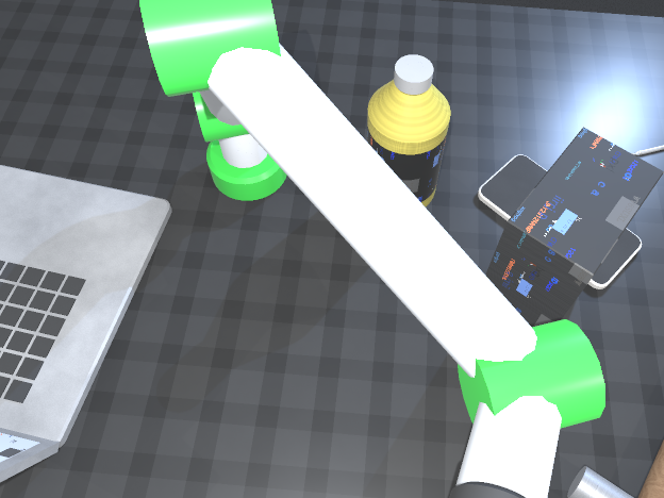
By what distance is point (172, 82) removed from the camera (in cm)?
31.9

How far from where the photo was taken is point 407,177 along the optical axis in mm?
542

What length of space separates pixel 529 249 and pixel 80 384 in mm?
363

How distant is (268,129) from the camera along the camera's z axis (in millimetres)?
317

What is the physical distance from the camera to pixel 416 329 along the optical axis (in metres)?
0.538

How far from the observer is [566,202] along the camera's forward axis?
1.286 ft

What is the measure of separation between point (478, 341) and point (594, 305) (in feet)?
0.897

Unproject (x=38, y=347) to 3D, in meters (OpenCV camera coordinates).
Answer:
(-0.239, 0.080, 0.527)

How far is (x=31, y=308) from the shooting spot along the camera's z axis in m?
0.545

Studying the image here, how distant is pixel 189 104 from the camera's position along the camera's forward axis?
2.201 feet

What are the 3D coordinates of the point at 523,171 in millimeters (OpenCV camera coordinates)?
(189, -76, 607)

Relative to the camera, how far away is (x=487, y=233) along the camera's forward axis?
0.583m

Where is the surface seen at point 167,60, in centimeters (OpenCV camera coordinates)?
(-8.0, -9.2, 30.8)

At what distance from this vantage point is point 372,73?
27.08 inches

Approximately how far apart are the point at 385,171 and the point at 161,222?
0.321 m
